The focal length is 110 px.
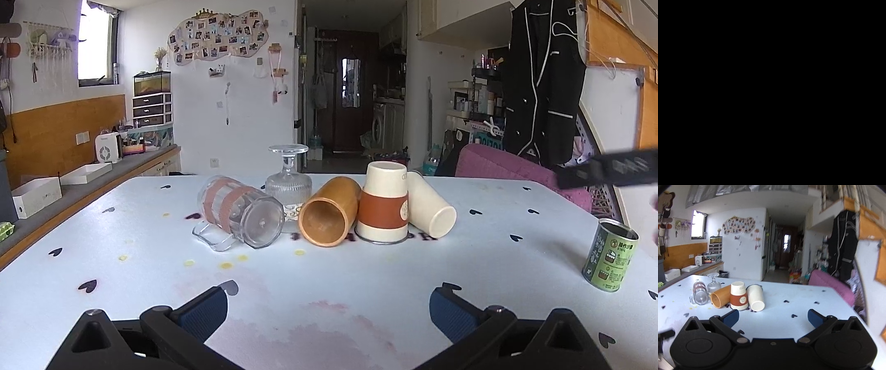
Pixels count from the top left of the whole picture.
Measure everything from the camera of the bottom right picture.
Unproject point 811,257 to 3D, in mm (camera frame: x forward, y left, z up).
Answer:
(2334, -881, 629)

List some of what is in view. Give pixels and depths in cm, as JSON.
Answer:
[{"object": "paper cup", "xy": [739, 296], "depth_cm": 38.9}, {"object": "pink chair", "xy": [833, 287], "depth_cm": 74.5}, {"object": "cream cup", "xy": [756, 297], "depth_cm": 40.5}]

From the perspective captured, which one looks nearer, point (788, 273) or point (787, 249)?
point (788, 273)

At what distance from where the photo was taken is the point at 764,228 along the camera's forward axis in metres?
2.359

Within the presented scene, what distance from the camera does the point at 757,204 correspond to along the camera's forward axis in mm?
1930

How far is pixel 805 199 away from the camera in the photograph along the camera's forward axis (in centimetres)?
141.3

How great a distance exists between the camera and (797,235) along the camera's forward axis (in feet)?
12.999

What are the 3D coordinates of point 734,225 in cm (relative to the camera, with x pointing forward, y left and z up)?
(231.7, 104.2, 151.0)

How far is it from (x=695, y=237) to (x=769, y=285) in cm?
271.3

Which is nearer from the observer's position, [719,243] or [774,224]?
[719,243]

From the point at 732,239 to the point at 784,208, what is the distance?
5.022ft

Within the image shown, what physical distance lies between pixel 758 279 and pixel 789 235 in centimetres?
261.2

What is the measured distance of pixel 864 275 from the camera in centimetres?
53.3

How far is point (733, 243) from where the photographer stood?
2481mm

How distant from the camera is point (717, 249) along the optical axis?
93.65 inches

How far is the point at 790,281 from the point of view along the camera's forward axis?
281.1 centimetres

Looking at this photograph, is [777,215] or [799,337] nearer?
[799,337]

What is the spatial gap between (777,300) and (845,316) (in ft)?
1.116
